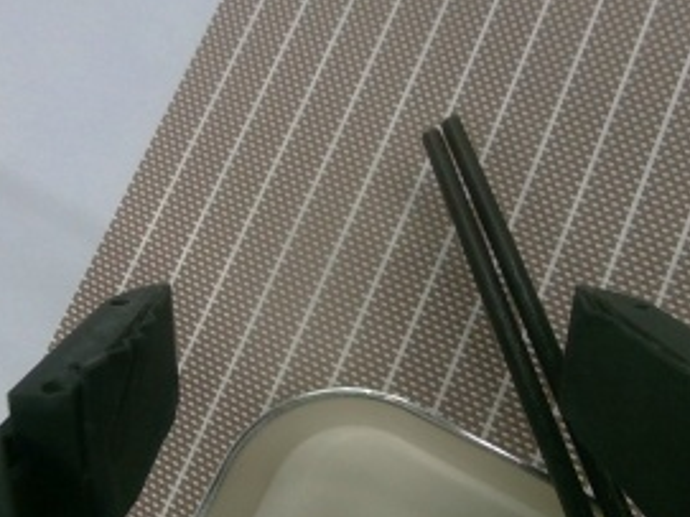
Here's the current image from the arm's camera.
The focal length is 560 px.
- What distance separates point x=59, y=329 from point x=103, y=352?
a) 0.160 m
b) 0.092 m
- b
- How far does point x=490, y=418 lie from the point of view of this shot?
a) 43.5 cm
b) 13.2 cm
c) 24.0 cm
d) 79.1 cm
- b
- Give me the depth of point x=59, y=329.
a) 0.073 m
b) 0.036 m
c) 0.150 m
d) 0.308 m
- c
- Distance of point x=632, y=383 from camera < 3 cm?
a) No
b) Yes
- a
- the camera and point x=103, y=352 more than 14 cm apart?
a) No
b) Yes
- a
